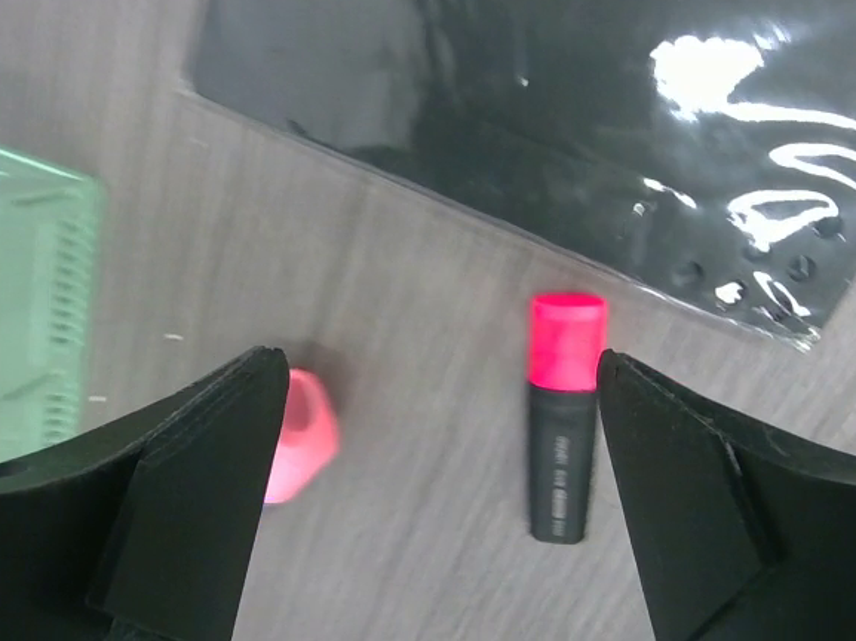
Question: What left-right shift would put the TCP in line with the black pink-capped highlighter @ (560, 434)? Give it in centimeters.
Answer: 4.3 centimeters to the right

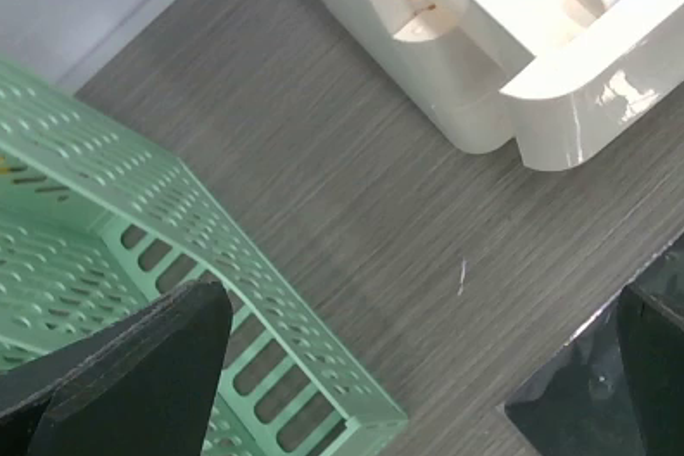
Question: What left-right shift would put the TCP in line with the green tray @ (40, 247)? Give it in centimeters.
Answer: 23.7 centimeters to the left

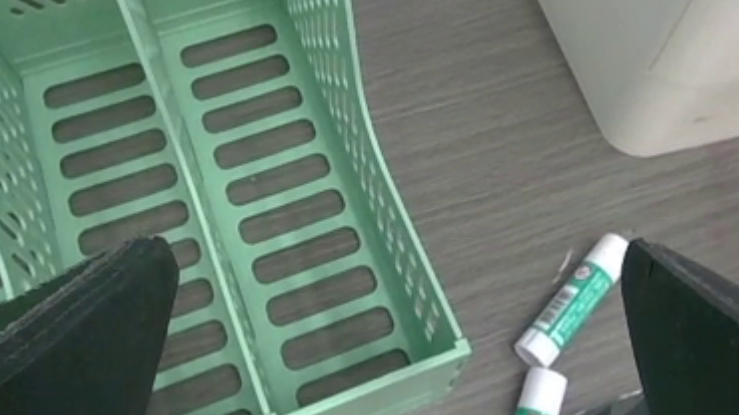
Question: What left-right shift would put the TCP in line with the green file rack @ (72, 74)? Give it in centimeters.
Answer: 19.1 centimeters to the left

